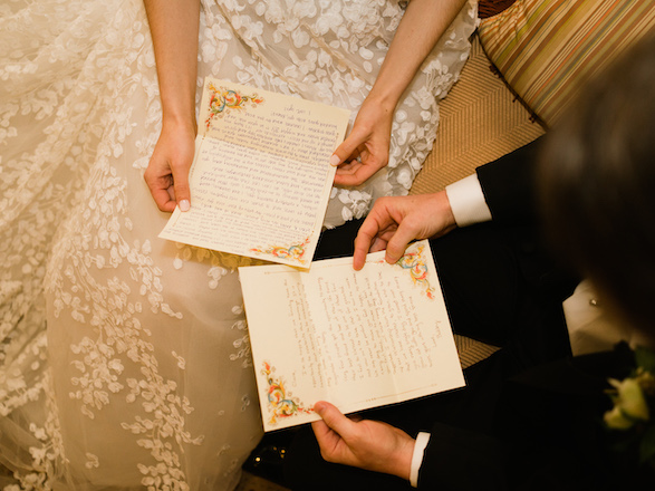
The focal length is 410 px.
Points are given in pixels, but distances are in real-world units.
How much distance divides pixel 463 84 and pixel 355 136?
1.55ft

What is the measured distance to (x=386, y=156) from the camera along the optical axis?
882 millimetres

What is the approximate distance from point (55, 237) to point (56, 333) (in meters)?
0.28

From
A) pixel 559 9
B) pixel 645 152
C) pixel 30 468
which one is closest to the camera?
pixel 645 152

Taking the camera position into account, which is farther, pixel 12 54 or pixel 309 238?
pixel 12 54

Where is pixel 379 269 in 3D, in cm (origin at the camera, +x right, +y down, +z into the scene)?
(11, 5, 83)

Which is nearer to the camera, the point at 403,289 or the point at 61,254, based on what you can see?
the point at 403,289

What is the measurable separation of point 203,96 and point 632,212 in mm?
749

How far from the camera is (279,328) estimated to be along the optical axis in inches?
29.8

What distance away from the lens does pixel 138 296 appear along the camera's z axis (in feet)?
2.72

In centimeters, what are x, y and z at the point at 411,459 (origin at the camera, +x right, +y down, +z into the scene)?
(15, 39, 74)

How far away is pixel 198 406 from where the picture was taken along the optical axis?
0.89 meters

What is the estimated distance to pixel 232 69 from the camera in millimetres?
895

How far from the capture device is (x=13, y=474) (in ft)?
3.73

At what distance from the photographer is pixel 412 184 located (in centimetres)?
109

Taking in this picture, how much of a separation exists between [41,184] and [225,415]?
0.76 metres

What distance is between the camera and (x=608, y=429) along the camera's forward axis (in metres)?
0.53

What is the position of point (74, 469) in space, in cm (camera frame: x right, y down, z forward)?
(-67, 59, 107)

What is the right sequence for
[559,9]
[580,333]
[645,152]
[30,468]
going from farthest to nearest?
[30,468]
[559,9]
[580,333]
[645,152]

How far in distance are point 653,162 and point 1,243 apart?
4.49ft

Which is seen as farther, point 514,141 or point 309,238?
point 514,141

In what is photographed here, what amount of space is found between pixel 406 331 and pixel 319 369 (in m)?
0.18

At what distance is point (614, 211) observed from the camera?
1.32 ft
